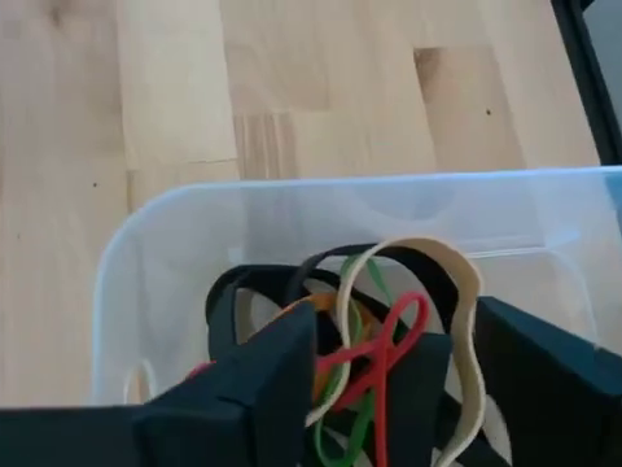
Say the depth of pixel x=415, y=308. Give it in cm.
15.3 cm.
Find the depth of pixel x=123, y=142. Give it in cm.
That's 19.5 cm.
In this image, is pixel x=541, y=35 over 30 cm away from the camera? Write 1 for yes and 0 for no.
0
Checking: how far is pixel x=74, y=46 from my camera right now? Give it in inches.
8.1 in or so.
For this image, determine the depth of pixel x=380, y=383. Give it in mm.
It's roughly 134 mm from the lens.
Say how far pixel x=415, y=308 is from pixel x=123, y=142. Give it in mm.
roughly 145 mm
